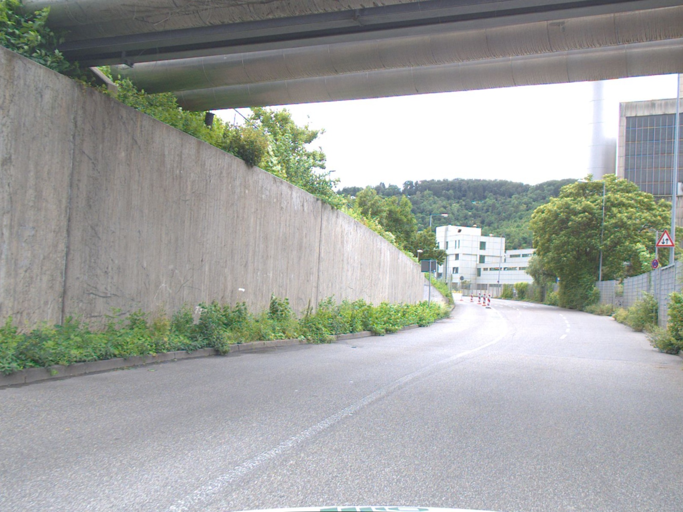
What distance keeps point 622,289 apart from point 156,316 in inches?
1895

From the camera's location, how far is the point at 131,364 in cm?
997

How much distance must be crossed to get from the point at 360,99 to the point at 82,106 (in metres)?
5.58

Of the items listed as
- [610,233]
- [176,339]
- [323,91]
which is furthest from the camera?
[610,233]

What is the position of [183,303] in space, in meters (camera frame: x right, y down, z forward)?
(-3.13, 0.90, 13.65)

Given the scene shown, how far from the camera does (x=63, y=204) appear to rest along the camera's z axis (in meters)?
10.6

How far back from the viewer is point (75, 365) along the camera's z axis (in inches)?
354

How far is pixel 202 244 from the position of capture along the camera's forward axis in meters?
14.2

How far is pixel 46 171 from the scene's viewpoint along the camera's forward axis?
10.3 m

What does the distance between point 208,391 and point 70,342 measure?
2539 millimetres

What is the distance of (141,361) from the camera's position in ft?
33.5

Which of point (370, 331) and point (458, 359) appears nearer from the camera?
point (458, 359)

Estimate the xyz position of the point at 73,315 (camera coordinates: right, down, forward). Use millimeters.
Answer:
(-4251, 902, 10907)

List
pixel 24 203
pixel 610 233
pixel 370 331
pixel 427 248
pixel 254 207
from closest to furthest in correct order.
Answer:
pixel 24 203 → pixel 254 207 → pixel 370 331 → pixel 610 233 → pixel 427 248

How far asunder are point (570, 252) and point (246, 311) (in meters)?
54.6

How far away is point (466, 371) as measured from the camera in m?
10.8

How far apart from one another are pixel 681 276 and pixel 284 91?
1471 centimetres

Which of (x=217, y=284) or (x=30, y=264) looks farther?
(x=217, y=284)

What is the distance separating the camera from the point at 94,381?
28.4ft

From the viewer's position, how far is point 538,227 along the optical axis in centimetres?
6639

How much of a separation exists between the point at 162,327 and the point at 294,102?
5.87m

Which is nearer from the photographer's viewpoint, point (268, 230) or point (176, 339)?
point (176, 339)

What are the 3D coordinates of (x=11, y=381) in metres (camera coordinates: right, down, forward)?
(-3.85, 1.40, 8.03)
